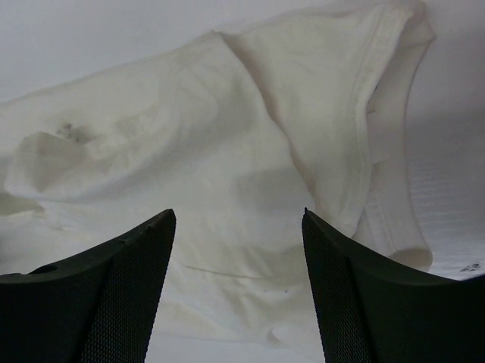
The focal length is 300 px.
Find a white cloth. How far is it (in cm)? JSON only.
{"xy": [235, 131], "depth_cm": 20.8}
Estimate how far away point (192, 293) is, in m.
0.24
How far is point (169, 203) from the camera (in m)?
0.23
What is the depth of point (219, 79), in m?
0.21
